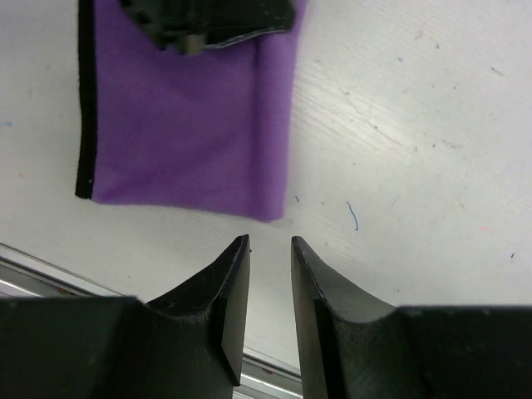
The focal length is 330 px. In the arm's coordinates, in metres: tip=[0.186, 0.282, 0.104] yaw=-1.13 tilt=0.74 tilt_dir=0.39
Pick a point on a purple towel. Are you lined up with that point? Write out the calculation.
Purple towel: at (187, 132)
Where the gripper would land, going straight down: (265, 214)
Gap right in the picture ≈ -0.052 m
Gap up in the picture ≈ 0.057 m
Picture right, in the arm's axes = (cos(yaw), sin(yaw)) = (cos(-1.13), sin(-1.13)) = (0.427, -0.904)
Picture up, in the arm's axes = (-sin(yaw), cos(yaw)) = (0.904, 0.427)
Move = gap right × picture right + gap up × picture up = -0.052 × (0.427, -0.904) + 0.057 × (0.904, 0.427) = (0.029, 0.071) m
Target = tip + move = (0.186, 0.282) + (0.029, 0.071) = (0.215, 0.353) m
Length of the move = √(0.029² + 0.071²) = 0.077 m
Lined up (within 0.02 m)? 0.077 ≥ 0.02, so no
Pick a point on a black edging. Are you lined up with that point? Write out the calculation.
Black edging: at (89, 75)
Where the gripper would land, going straight down: (265, 214)
Gap right in the picture ≈ -0.114 m
Gap up in the picture ≈ 0.093 m
Picture right, in the arm's axes = (cos(yaw), sin(yaw)) = (cos(-1.13), sin(-1.13)) = (0.427, -0.904)
Picture up, in the arm's axes = (-sin(yaw), cos(yaw)) = (0.904, 0.427)
Move = gap right × picture right + gap up × picture up = -0.114 × (0.427, -0.904) + 0.093 × (0.904, 0.427) = (0.035, 0.143) m
Target = tip + move = (0.186, 0.282) + (0.035, 0.143) = (0.221, 0.425) m
Length of the move = √(0.035² + 0.143²) = 0.147 m
Lined up (within 0.02 m)? 0.147 ≥ 0.02, so no
